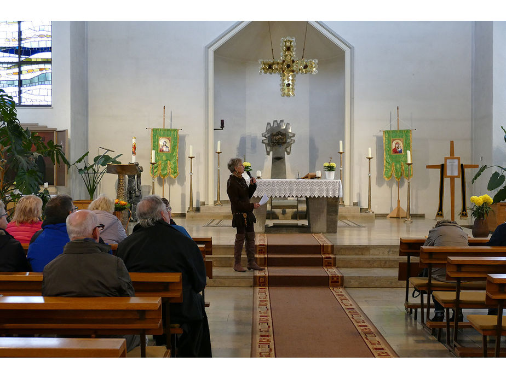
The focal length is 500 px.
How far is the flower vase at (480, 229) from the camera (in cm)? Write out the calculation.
Edge pixels: (480, 218), (480, 237)
Physical span: about 26.6 cm
Span in the image = 237 - 218 = 19 px
Depth = focal length * physical span / span in the image = 500 * 26.6 / 19 = 700.0 cm
